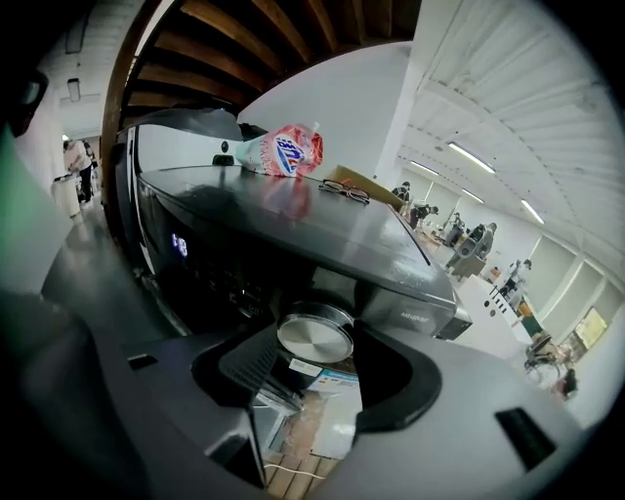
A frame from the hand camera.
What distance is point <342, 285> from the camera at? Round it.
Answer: About 10 cm.
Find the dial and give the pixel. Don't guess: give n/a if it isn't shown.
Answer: <316, 336>
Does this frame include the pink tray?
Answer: Nope.
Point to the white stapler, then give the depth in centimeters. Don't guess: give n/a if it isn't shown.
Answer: n/a
